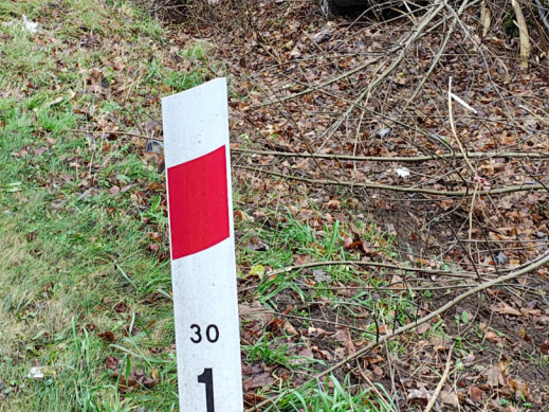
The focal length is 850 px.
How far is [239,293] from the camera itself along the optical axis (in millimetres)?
4162

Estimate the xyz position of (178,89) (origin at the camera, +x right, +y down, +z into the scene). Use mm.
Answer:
(-774, -936, 6788)

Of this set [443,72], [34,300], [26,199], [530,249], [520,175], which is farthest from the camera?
[443,72]

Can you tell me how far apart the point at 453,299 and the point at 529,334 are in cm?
55

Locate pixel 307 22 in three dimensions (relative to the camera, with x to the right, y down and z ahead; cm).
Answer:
(39, -221, 1026)

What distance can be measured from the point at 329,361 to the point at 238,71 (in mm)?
5314

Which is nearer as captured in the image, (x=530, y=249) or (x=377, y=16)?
(x=530, y=249)

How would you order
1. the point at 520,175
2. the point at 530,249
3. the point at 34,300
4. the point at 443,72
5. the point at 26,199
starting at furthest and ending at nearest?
the point at 443,72, the point at 520,175, the point at 530,249, the point at 26,199, the point at 34,300

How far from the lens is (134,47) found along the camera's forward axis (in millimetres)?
8295

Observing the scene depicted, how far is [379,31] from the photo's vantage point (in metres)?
9.18

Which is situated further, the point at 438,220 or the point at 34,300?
the point at 438,220

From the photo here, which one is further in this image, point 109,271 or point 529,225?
point 529,225

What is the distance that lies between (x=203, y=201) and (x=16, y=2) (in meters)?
7.63

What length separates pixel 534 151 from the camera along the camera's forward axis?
547cm

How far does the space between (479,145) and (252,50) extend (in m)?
3.58

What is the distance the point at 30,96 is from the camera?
6.11 m

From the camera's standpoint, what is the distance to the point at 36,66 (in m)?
6.83

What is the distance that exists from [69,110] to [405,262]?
8.35 ft

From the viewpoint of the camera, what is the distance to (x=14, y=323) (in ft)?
11.8

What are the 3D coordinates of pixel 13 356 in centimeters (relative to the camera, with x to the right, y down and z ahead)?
(-105, 60, 341)

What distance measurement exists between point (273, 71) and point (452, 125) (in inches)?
155

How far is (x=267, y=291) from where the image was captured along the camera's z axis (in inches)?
164

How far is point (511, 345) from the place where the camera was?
449 centimetres
